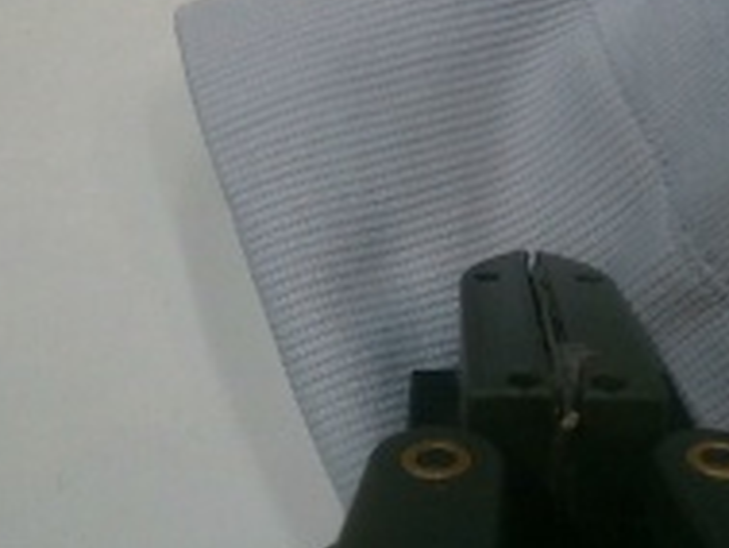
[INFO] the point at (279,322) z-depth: 10.0 centimeters.
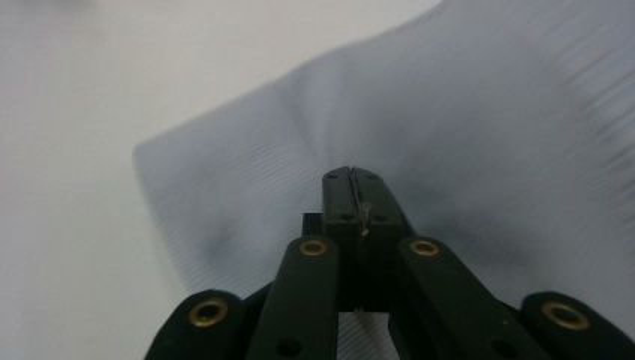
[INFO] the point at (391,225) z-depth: 7.7 centimeters.
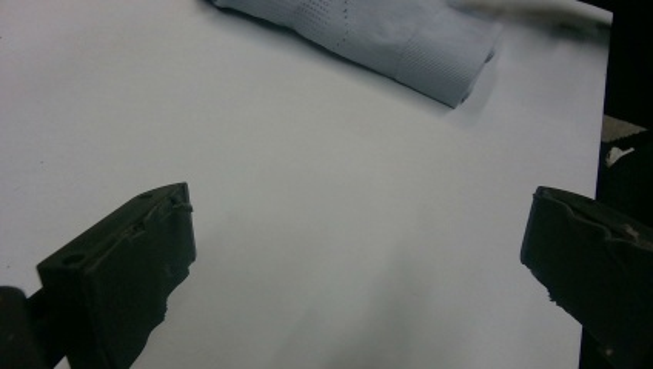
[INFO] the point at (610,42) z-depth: 39.0 centimeters.
